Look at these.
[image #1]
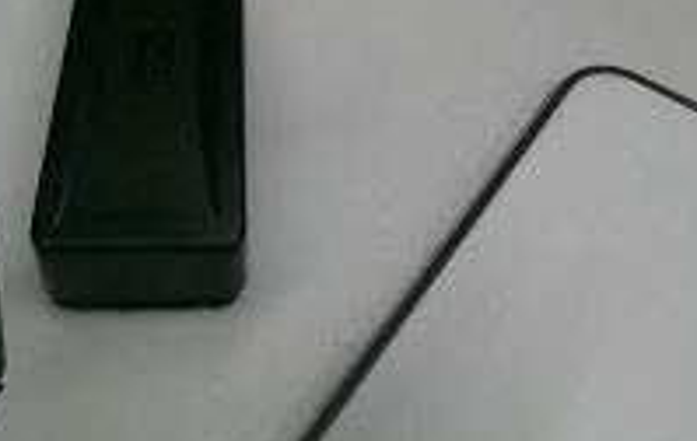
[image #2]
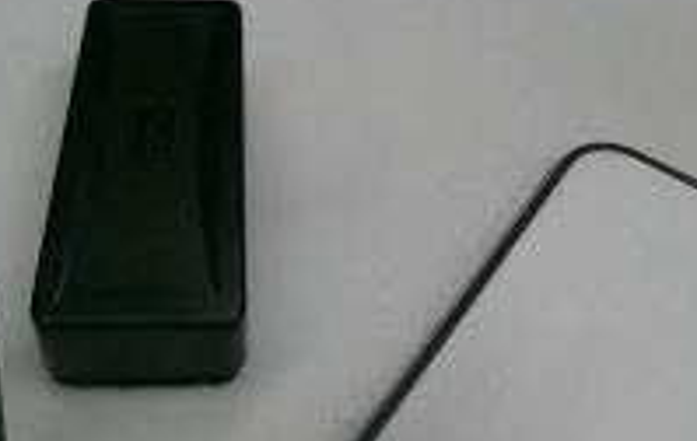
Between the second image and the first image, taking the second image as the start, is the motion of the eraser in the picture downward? No
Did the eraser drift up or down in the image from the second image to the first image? Up
